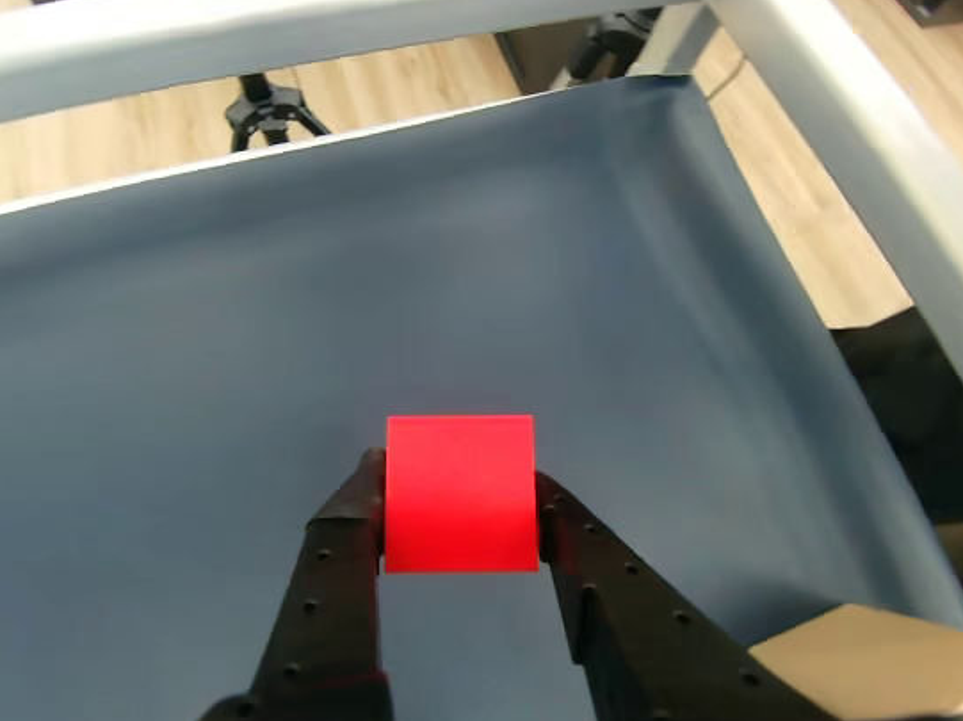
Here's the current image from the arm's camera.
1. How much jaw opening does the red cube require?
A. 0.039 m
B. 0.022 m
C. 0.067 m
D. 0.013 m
A. 0.039 m
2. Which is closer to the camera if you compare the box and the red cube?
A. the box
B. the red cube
B. the red cube
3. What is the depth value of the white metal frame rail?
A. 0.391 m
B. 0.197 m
B. 0.197 m
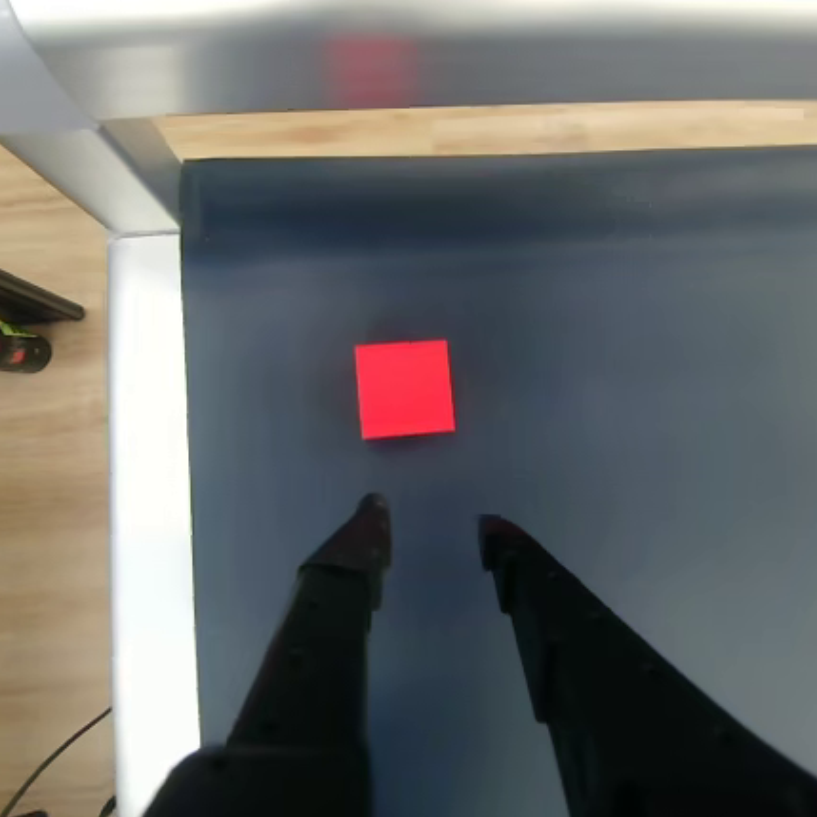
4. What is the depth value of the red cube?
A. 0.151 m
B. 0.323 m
A. 0.151 m
